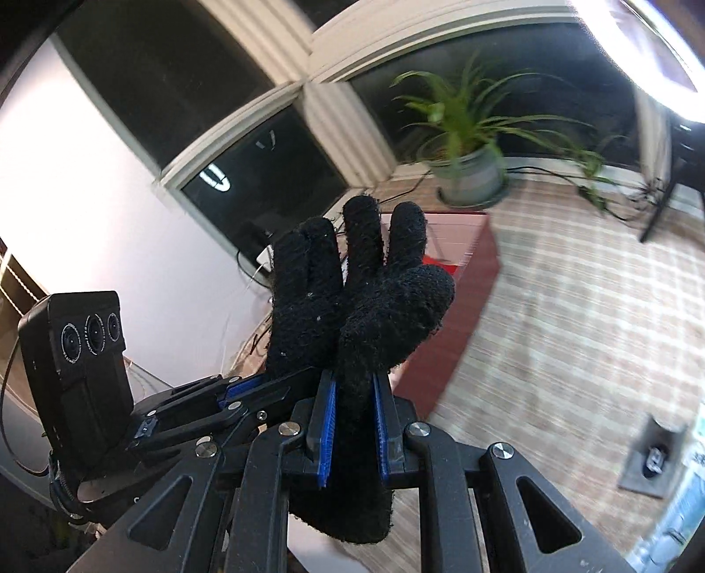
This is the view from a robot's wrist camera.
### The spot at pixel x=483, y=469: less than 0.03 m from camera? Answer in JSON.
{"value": false}

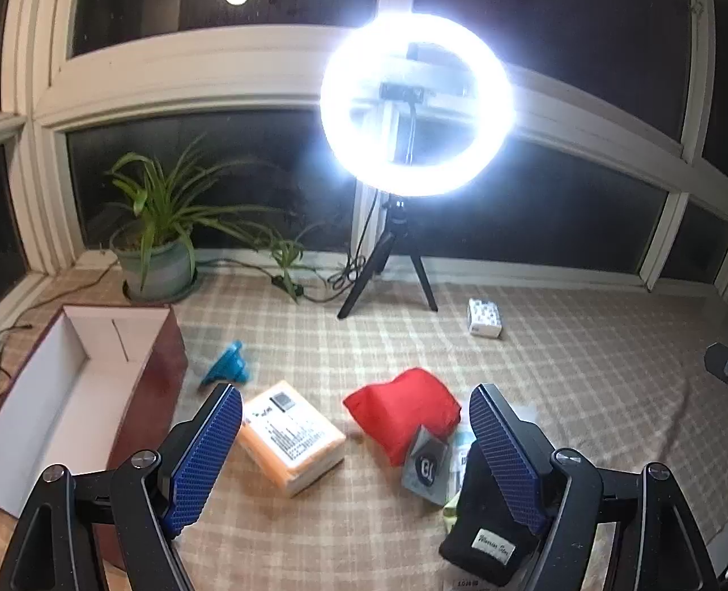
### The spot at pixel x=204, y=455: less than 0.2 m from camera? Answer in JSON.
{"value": true}

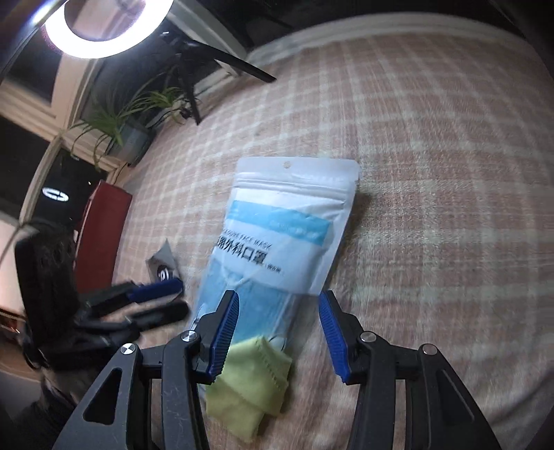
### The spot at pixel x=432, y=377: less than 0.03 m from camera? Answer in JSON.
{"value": false}

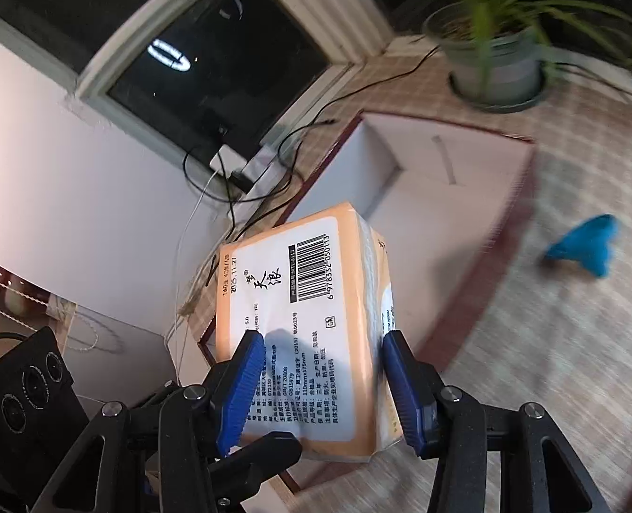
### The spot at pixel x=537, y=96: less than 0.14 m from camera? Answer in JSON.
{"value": false}

